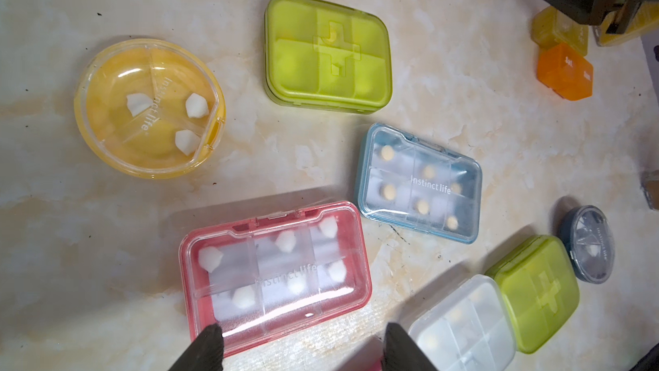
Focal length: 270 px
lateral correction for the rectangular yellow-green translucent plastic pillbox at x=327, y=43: right
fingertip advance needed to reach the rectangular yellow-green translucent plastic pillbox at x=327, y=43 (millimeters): 152
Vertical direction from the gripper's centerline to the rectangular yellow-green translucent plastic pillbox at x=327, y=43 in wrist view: up
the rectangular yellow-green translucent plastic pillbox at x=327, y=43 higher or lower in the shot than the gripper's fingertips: higher
